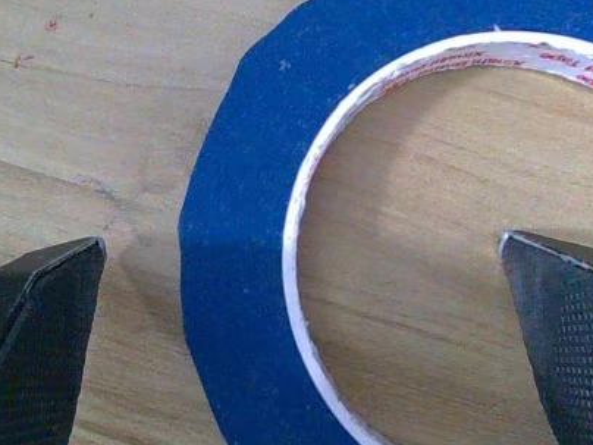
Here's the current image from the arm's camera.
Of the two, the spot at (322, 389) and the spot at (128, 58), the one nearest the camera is the spot at (322, 389).
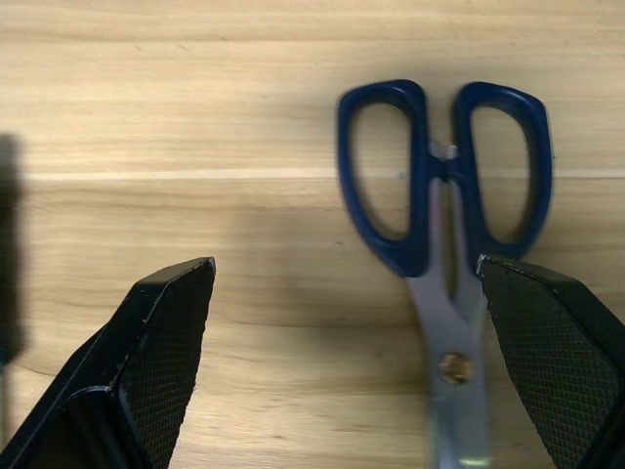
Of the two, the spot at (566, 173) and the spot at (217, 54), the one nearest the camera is the spot at (566, 173).
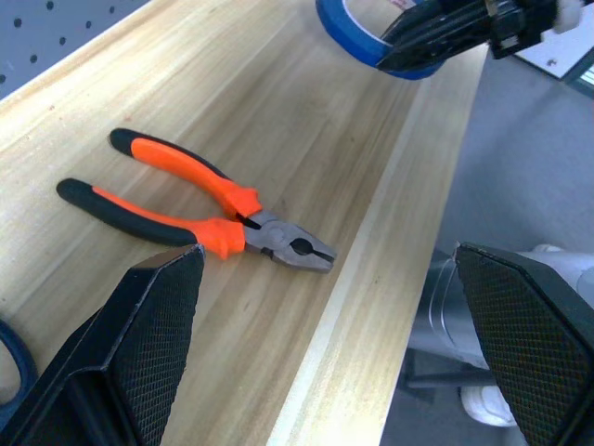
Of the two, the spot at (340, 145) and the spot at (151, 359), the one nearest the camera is the spot at (151, 359).
